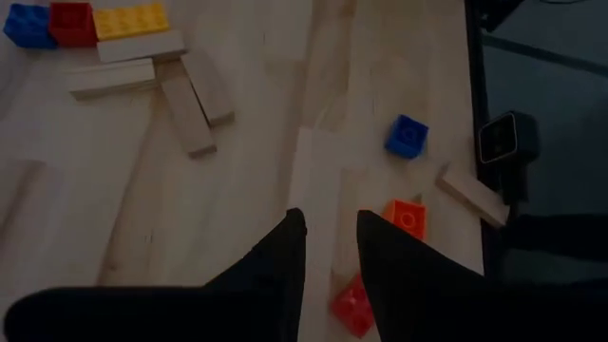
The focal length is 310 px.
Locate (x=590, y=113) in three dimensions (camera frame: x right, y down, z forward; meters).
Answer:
(1.451, -0.307, 1.552)

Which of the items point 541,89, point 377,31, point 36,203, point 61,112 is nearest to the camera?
point 36,203

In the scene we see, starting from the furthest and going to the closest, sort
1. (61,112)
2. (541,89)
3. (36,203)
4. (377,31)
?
(541,89) → (377,31) → (61,112) → (36,203)

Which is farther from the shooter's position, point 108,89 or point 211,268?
point 108,89

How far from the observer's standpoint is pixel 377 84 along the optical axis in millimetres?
342

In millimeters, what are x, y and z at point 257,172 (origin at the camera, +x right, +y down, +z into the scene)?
(-45, -1, 285)

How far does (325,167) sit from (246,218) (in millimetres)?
89

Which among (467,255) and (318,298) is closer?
(318,298)

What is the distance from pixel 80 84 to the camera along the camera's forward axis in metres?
0.269

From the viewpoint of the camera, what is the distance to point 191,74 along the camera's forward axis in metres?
0.292

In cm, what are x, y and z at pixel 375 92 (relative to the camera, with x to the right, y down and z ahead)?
(7.7, -8.9, 33.8)

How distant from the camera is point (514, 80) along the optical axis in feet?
5.024

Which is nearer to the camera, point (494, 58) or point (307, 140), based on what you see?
point (307, 140)

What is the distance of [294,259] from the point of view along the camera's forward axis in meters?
0.072

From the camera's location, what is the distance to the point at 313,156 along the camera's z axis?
30.0cm

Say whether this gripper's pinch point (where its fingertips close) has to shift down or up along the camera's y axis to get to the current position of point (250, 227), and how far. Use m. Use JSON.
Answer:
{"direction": "down", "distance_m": 0.028}

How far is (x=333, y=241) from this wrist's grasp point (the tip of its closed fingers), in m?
0.174

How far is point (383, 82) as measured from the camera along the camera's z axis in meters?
0.344

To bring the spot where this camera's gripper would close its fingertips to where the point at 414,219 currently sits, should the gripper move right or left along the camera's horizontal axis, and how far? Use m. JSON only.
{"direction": "right", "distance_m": 0.087}

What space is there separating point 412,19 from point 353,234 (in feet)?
0.929

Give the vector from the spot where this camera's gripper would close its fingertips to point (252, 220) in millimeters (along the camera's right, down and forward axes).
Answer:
(-57, 22, 161)

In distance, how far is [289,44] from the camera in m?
0.338

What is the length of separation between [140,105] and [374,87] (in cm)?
23.9

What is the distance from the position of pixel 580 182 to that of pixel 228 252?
1750 mm

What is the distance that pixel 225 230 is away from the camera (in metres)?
0.264

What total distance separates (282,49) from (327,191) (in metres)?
0.164

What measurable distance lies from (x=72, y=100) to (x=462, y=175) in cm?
37.6
